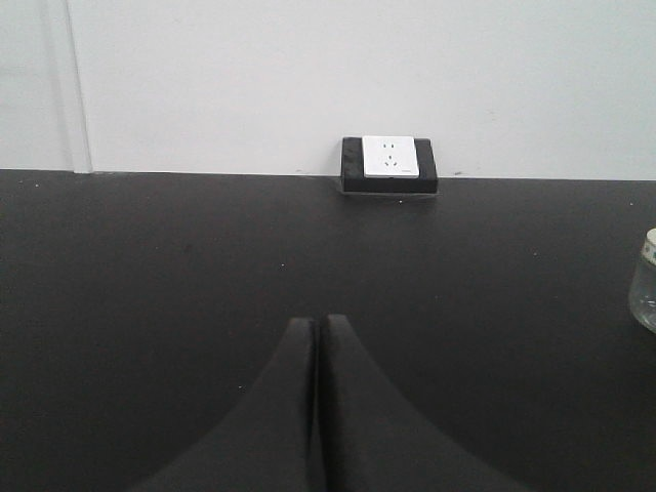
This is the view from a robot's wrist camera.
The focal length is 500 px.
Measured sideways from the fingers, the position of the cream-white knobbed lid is 287 millimeters to the right.
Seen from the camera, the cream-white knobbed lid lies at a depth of 429 millimeters.
